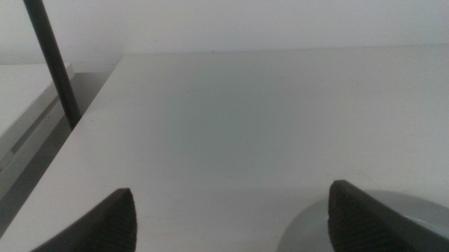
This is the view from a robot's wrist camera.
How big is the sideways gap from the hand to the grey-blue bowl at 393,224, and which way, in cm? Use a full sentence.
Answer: Lining my fingers up with the grey-blue bowl at 393,224 takes a sideways move of 3.9 centimetres to the right.
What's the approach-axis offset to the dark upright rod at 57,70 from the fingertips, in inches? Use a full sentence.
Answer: The forward distance from the fingertips along the approach axis to the dark upright rod at 57,70 is 12.3 inches.
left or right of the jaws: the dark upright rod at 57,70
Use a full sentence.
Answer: Relative to my fingers, the dark upright rod at 57,70 is on my left.
